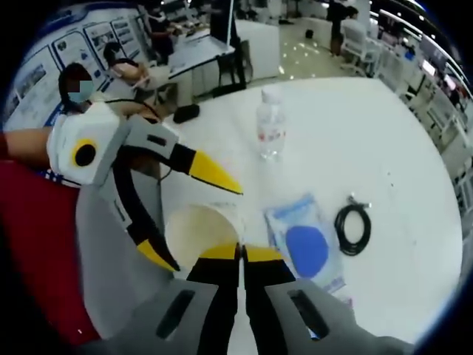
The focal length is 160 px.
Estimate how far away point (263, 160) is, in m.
0.37
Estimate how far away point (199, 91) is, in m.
1.63
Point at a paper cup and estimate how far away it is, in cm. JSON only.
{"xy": [197, 228], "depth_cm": 12.9}
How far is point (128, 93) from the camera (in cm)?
107.0
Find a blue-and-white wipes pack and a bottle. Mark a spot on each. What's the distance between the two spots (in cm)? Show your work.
Blue-and-white wipes pack: pixel (303, 236), depth ≈ 26.4 cm
Bottle: pixel (270, 114), depth ≈ 25.5 cm
Gap across the image ≈ 23.2 cm
Depth gap = 26.4 - 25.5 = 0.9 cm
Total distance = sqrt(gap across the image^2 + depth gap^2) = sqrt(23.2^2 + 0.9^2) = 23.2 cm
